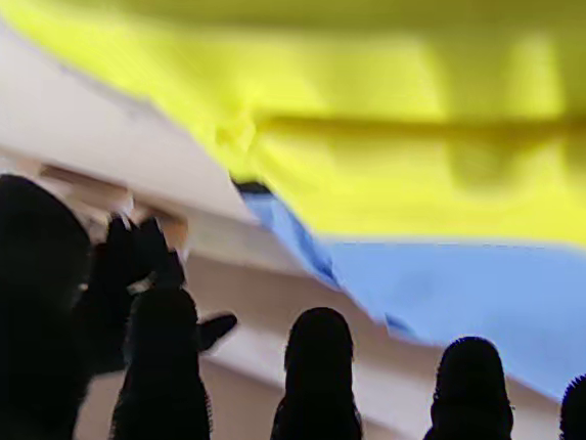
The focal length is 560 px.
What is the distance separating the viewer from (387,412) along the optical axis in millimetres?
647

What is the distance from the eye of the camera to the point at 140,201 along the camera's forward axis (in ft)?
3.215

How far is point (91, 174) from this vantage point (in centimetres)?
103.9

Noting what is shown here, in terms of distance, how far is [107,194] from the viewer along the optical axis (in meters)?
1.006

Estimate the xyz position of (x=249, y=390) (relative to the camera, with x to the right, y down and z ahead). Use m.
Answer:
(-0.054, 0.218, 0.736)

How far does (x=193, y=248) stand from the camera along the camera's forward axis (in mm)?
904

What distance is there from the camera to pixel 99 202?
3.300ft

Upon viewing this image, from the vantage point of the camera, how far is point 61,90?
1.864 ft

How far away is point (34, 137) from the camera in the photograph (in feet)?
2.982

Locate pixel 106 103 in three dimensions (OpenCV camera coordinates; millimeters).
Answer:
(-177, -112, 549)

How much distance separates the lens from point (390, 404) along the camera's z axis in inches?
25.41
